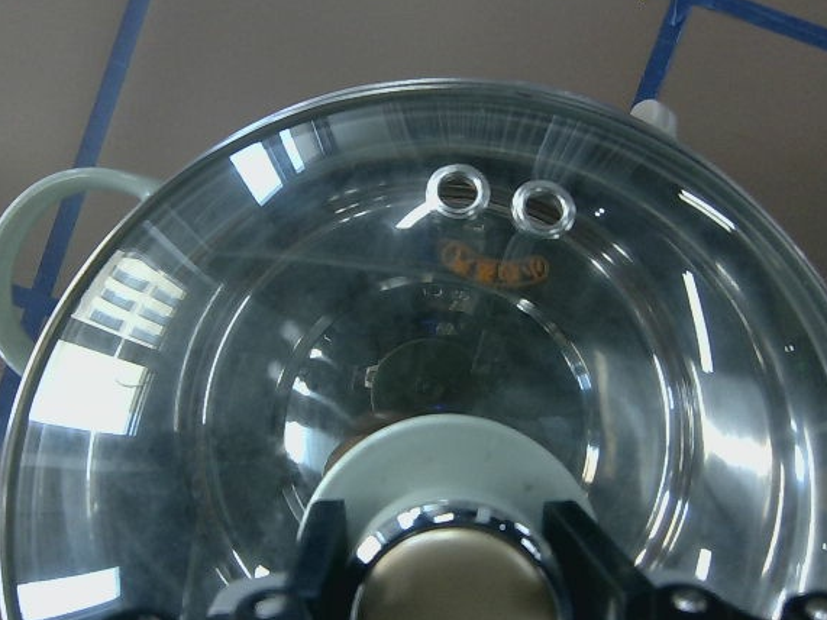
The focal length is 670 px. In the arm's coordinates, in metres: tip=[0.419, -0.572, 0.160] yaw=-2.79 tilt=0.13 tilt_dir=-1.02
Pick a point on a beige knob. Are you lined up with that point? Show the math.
Beige knob: pixel (459, 581)
Where the gripper would land: (445, 535)
Offset right in the picture ≈ 0.001 m
Offset up in the picture ≈ 0.005 m, after correcting for the viewing angle (in raw pixels, the point is below the landing spot)
Picture right, in the arm's axes = (cos(yaw), sin(yaw)) = (cos(-2.79), sin(-2.79)) = (-0.939, -0.344)
Picture up, in the arm's axes = (-sin(yaw), cos(yaw)) = (0.344, -0.939)
Move = offset right · picture right + offset up · picture up = 0.001 · (-0.939, -0.344) + 0.005 · (0.344, -0.939) = (0.001, -0.005) m
New position = tip + move = (0.419, -0.572) + (0.001, -0.005) = (0.420, -0.577) m
Length of the move = √(0.001² + (-0.005)²) = 0.005 m
Lined up (within 0.02 m)? 0.005 < 0.02, so yes
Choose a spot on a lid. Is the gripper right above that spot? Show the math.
Lid: pixel (504, 252)
Where the gripper would land: (445, 535)
Offset right in the picture ≈ 0.025 m
Offset up in the picture ≈ 0.074 m
Picture right, in the arm's axes = (cos(yaw), sin(yaw)) = (cos(-2.79), sin(-2.79)) = (-0.939, -0.344)
Picture up, in the arm's axes = (-sin(yaw), cos(yaw)) = (0.344, -0.939)
Move = offset right · picture right + offset up · picture up = 0.025 · (-0.939, -0.344) + 0.074 · (0.344, -0.939) = (0.002, -0.078) m
New position = tip + move = (0.419, -0.572) + (0.002, -0.078) = (0.421, -0.650) m
Length of the move = √(0.002² + (-0.078)²) = 0.078 m
Lined up (within 0.02 m)? 0.078 ≥ 0.02, so no
